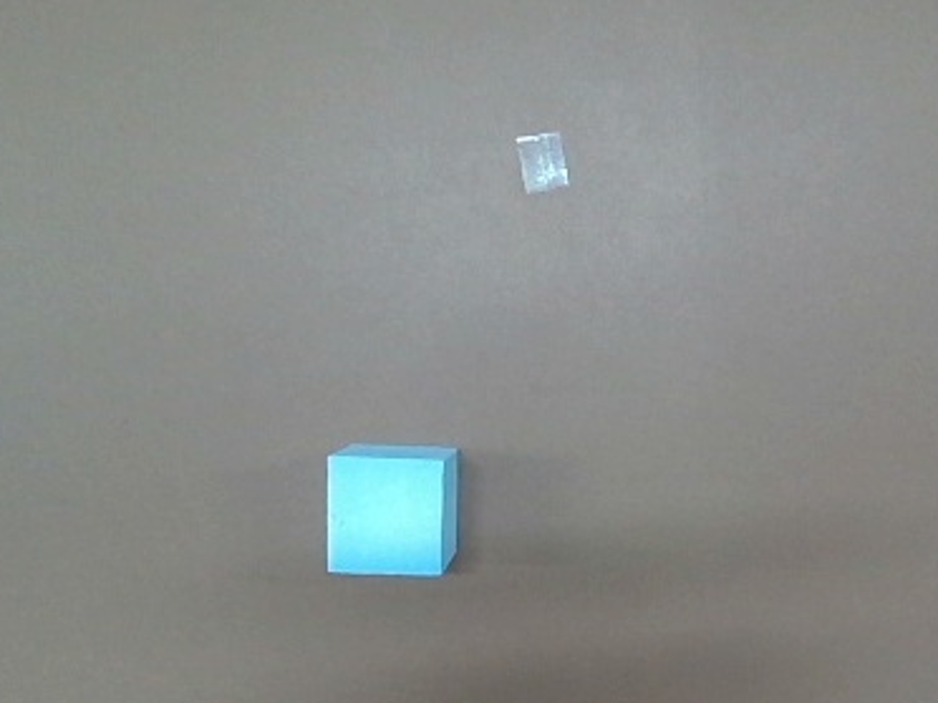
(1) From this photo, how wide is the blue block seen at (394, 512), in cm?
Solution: 6.6 centimetres
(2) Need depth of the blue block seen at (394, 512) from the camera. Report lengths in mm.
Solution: 496 millimetres
